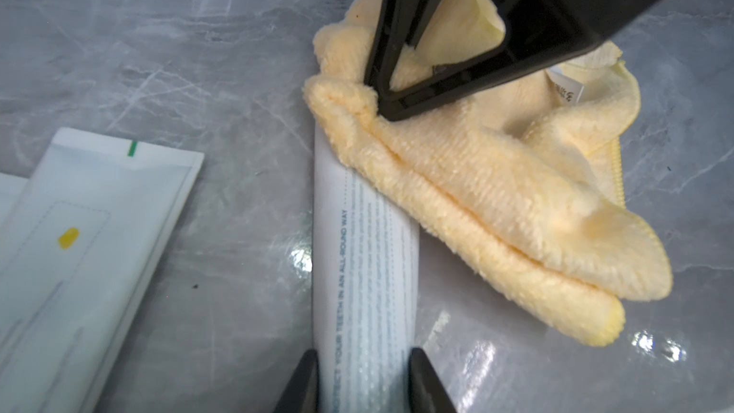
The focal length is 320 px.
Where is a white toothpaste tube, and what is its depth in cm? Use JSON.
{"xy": [364, 261], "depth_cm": 9.9}
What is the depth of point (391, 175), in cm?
11.1
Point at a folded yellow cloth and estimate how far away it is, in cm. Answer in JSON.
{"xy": [503, 200], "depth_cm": 9.9}
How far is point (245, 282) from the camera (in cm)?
10.7
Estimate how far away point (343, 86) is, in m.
0.119
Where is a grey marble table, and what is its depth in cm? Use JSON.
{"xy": [116, 27], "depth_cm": 13.6}
